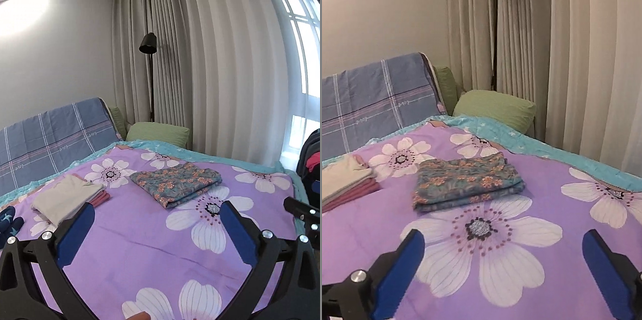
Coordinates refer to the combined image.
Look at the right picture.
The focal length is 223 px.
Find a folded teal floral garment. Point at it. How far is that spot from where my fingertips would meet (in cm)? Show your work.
Where the fingertips would meet: at (504, 231), depth ≈ 12.9 cm
Folded teal floral garment: at (466, 180), depth ≈ 44.0 cm
Forward = object depth - fingertip depth = 44.0 - 12.9 = 31.1 cm
Right of the fingertips ≈ -7.3 cm
Down from the fingertips ≈ -1.7 cm
Total distance = √(forward² + right² + down²) = √(31.1² + (-7.3)² + (-1.7)²) = 32.0 cm
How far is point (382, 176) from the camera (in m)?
0.611
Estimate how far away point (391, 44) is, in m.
1.189
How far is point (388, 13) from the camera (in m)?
1.077
